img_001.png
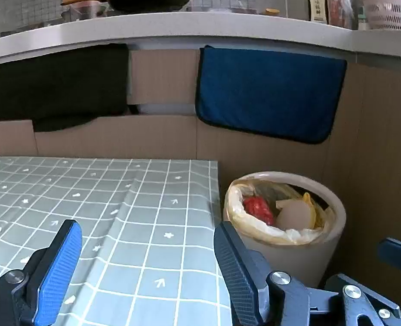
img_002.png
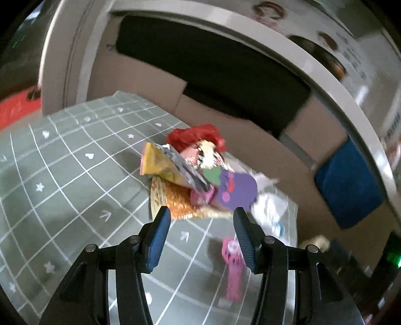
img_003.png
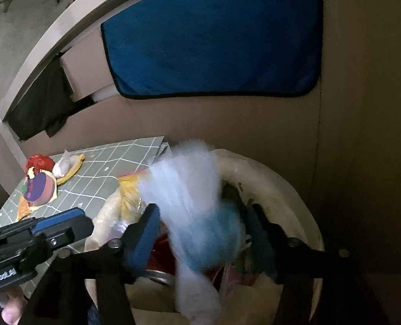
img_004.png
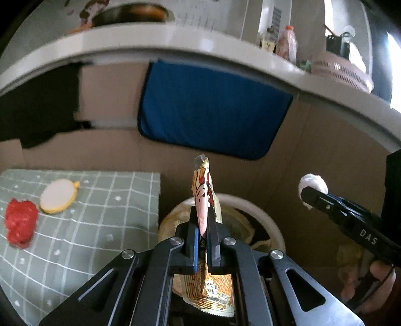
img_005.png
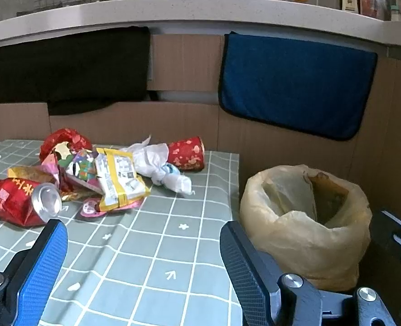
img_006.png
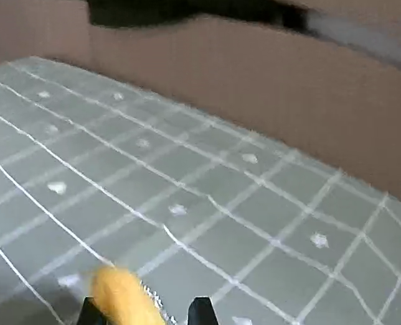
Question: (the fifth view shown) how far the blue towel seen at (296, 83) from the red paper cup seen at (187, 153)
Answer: 291 mm.

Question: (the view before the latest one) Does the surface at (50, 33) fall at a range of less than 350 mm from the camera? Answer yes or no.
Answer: No.

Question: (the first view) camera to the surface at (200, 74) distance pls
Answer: 570 mm.

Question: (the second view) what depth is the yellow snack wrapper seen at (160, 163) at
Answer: 193 mm.

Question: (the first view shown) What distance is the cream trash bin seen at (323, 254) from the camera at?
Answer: 366 mm.

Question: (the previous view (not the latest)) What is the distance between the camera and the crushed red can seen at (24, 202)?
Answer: 330 mm.

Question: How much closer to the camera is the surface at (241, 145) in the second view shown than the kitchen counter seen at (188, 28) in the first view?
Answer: 107 mm.

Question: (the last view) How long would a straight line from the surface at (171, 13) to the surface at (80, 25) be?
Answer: 190 mm.

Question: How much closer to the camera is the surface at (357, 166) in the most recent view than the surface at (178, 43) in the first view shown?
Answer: 222 mm.

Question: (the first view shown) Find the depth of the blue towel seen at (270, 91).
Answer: 591 mm.

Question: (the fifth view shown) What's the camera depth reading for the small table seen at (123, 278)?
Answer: 285 mm.

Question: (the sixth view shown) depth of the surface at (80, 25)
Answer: 512 mm.

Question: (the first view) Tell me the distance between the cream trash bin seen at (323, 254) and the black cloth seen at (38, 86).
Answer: 708 mm.

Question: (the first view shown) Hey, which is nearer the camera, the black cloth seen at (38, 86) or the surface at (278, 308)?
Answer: The surface at (278, 308).

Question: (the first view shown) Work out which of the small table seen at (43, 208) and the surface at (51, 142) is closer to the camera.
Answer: The small table seen at (43, 208).

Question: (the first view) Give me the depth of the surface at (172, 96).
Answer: 595 mm.

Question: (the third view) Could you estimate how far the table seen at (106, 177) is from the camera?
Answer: 308 mm.

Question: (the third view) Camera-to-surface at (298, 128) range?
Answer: 292 mm.

